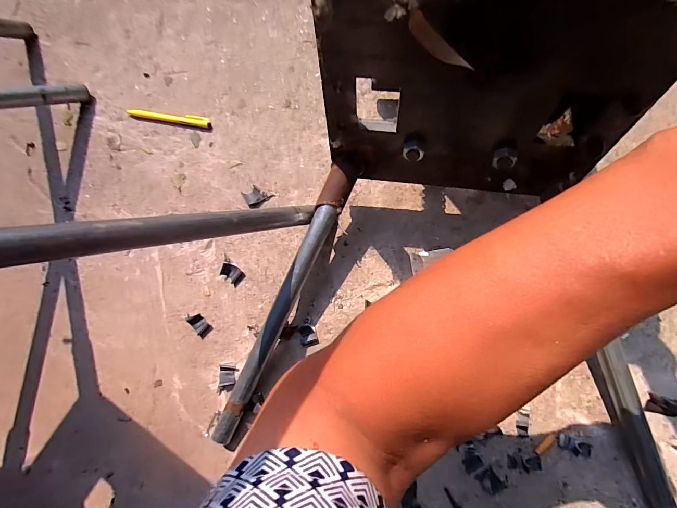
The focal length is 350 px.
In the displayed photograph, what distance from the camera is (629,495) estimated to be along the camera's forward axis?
15.98 inches

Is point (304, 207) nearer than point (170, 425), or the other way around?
point (304, 207)

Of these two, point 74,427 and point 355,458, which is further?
point 74,427

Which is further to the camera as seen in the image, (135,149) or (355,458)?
(135,149)

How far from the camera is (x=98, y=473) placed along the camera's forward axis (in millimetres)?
471

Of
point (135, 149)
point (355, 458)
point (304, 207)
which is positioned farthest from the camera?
point (135, 149)

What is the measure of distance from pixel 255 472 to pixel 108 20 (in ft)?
2.195

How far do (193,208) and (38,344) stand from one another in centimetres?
29.1

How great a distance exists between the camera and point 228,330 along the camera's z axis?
480 mm

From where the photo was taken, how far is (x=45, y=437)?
48.4 centimetres

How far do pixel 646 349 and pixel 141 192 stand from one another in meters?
0.685

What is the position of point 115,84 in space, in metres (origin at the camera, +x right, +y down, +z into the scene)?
(-0.332, -0.253, 0.529)

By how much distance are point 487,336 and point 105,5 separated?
70.3 centimetres

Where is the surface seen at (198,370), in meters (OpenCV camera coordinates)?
(-0.189, 0.157, 0.476)

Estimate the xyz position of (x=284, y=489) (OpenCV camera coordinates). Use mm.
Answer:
(-22, 94, 141)

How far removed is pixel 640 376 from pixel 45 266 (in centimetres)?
79.1

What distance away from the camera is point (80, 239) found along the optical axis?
0.236 meters

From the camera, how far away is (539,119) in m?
0.313

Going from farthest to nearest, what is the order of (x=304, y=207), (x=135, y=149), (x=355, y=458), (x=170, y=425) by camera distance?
(x=135, y=149)
(x=170, y=425)
(x=304, y=207)
(x=355, y=458)

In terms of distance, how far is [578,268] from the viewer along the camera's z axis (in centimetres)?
15.1

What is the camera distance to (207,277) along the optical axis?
1.606 feet

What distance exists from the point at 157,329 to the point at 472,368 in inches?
17.70

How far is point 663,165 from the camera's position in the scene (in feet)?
0.478
